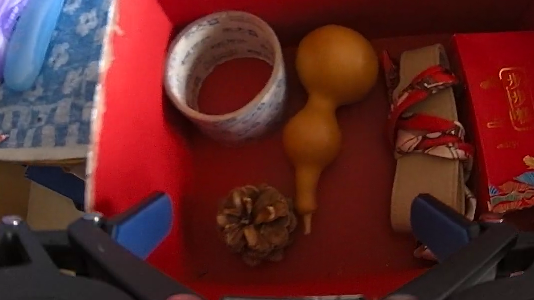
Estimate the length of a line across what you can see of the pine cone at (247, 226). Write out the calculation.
True size ≈ 4.7 cm
Opposite edges: (220, 233), (296, 214)
Size in pixels = √((296 - 220)² + (233 - 214)²) = 78 px
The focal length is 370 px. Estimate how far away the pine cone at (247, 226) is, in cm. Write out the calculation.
Distance from the camera = focal length · true size / size in pixels = 370 · 4.7 / 78 = 22.3 cm
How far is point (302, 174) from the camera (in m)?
0.23
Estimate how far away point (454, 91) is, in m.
0.23
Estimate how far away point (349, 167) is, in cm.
24.9
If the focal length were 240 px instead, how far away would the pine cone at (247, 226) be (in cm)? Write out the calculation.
Distance from the camera = focal length · true size / size in pixels = 240 · 4.7 / 78 = 14.5 cm
